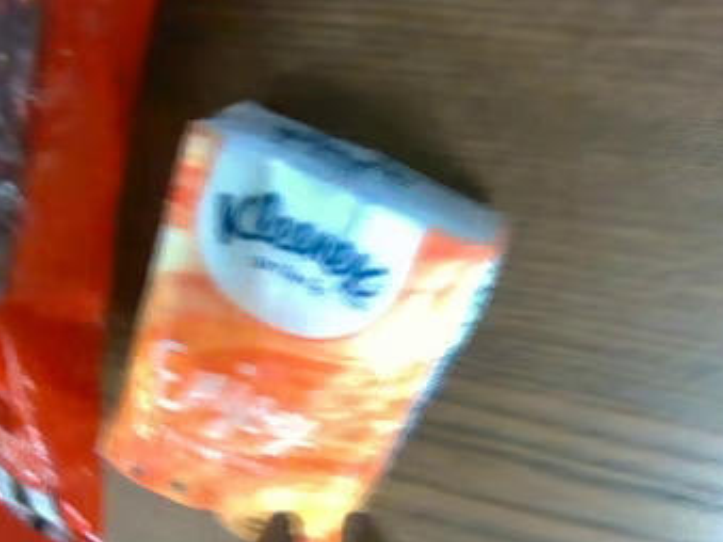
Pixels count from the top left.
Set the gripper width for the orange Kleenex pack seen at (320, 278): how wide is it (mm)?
52 millimeters

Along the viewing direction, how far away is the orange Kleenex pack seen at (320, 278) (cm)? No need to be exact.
11 centimeters

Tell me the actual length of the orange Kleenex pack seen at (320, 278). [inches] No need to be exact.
3 inches

